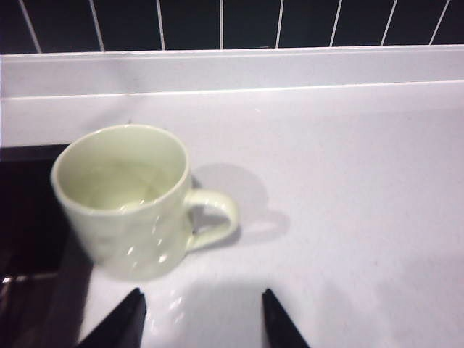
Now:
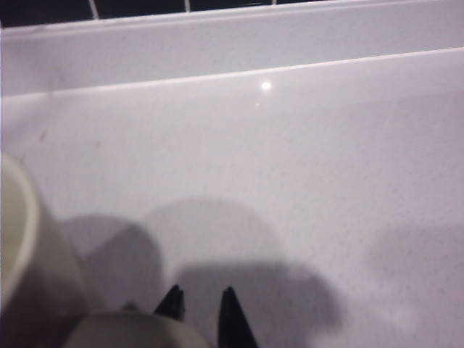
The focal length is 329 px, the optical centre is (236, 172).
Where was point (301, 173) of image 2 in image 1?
[285, 154]
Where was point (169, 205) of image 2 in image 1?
[209, 165]
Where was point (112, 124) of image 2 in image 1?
[171, 117]
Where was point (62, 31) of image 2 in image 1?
[142, 56]
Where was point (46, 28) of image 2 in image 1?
[132, 53]
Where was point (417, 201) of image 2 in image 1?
[346, 172]
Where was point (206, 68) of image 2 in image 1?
[229, 85]
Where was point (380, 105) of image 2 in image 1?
[339, 118]
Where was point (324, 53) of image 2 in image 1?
[308, 80]
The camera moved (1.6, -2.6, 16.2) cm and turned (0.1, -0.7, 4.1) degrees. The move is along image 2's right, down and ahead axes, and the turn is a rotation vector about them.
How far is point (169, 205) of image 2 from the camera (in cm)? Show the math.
Same point in image 1: (209, 165)
Lens distortion: small
Corrected for the turn = (209, 165) rotated by (-0.1, 0.7, -4.1) degrees = (213, 167)
Disparity in x = 213 − 169 = 44 px
Pixels from centre = 213 − 236 = -23 px
Depth = (focal length × move right − pixels from centre × move ahead) ÷ disparity = (329 × 1.6 − (-23) × 16.2) ÷ 44 = (526.4 − (-372.6)) ÷ 44 = 899 ÷ 44 = 20.4 cm
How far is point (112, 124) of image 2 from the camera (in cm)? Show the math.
Same point in image 1: (171, 117)
Lens distortion: small
Corrected for the turn = (171, 117) rotated by (-0.1, 0.7, -4.1) degrees = (171, 122)
Disparity in x = 171 − 112 = 59 px
Pixels from centre = 171 − 236 = -65 px
Depth = (focal length × move right − pixels from centre × move ahead) ÷ disparity = (329 × 1.6 − (-65) × 16.2) ÷ 59 = (526.4 − (-1053)) ÷ 59 = 1579.4 ÷ 59 = 26.8 cm
